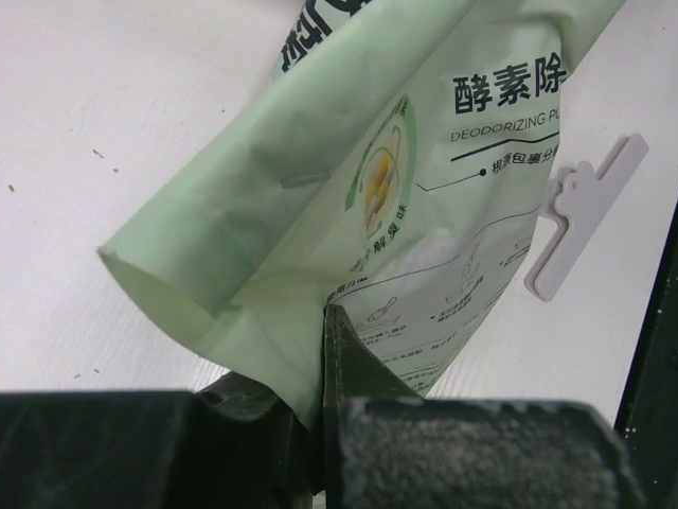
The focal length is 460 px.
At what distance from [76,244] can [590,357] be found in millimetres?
359

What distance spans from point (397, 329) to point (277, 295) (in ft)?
0.266

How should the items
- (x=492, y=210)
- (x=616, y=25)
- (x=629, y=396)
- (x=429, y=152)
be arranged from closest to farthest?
1. (x=429, y=152)
2. (x=492, y=210)
3. (x=629, y=396)
4. (x=616, y=25)

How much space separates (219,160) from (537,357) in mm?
295

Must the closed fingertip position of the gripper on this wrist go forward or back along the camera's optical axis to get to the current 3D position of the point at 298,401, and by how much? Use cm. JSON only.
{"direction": "back", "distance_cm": 6.8}

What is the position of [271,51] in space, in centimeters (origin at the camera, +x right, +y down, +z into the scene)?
(-5.1, -15.3, 34.7)

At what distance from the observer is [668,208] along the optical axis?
0.343 m

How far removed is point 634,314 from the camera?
0.324 m

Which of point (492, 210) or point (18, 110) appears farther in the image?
point (18, 110)

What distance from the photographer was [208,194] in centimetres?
7.7

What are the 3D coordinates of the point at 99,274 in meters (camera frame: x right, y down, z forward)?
(-0.159, 0.013, 0.304)

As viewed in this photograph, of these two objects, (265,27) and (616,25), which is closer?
(265,27)

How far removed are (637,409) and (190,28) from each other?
1.386ft

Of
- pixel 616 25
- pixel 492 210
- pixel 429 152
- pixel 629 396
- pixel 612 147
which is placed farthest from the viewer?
pixel 616 25

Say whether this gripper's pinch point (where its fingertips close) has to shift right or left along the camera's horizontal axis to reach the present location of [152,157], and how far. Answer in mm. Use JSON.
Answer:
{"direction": "left", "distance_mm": 128}

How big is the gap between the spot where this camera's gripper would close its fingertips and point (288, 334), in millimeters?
51

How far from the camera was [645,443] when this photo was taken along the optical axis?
0.305 metres

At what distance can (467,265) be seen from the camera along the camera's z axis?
17.3 centimetres

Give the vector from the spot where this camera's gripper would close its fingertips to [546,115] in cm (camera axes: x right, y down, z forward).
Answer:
(7.2, -6.4, 0.0)

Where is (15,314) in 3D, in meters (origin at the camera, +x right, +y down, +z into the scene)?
(-0.209, 0.039, 0.295)

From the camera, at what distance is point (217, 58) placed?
342mm

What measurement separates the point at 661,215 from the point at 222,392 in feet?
1.234

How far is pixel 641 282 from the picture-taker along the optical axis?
0.329 m

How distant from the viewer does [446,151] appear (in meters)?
0.145

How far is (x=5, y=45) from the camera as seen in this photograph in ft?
1.094

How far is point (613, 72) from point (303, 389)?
39.8 centimetres

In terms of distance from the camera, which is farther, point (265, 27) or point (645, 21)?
point (645, 21)
